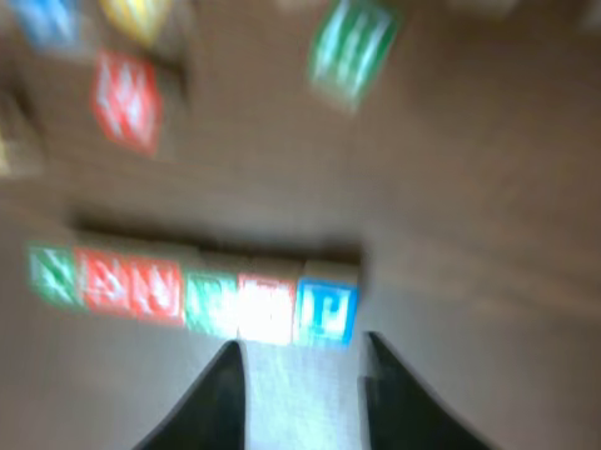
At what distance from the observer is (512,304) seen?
0.738ft

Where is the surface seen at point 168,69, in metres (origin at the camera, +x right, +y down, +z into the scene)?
(-0.076, -0.090, 0.232)

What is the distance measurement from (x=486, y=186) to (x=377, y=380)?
170 millimetres

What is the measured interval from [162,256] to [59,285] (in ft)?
0.203

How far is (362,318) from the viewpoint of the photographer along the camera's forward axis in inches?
9.43

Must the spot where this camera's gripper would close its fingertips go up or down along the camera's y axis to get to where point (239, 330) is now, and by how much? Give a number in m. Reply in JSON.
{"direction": "down", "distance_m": 0.023}

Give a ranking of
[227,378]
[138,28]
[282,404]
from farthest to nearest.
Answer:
[282,404] → [138,28] → [227,378]

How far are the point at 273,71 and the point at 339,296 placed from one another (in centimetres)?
12.7

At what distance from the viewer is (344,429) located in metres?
0.254

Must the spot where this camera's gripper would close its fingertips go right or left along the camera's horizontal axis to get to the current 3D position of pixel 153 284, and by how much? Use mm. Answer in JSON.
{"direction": "left", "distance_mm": 79}

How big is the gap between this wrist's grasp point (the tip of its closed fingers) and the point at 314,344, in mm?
157

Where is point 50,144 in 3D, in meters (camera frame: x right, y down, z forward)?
(-0.158, -0.051, 0.251)

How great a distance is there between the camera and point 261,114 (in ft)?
0.749

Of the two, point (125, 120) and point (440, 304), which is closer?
point (125, 120)

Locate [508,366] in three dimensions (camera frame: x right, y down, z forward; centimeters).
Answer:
(11.8, 8.0, 23.1)

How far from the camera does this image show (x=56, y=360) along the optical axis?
27.9 cm

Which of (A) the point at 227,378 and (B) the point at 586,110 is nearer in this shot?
(A) the point at 227,378

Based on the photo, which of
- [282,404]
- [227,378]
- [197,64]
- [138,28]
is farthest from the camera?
[282,404]

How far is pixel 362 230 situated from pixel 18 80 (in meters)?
0.232

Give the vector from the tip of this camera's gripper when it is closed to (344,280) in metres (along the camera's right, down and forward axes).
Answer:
(0.028, -0.002, 0.142)

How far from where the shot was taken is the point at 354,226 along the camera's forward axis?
231mm

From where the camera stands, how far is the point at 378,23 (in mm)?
187

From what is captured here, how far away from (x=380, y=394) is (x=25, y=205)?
0.898 ft

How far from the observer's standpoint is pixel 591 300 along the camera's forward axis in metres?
0.219

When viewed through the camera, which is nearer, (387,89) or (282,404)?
(387,89)

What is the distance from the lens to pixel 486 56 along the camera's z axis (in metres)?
0.206

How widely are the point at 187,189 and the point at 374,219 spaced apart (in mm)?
112
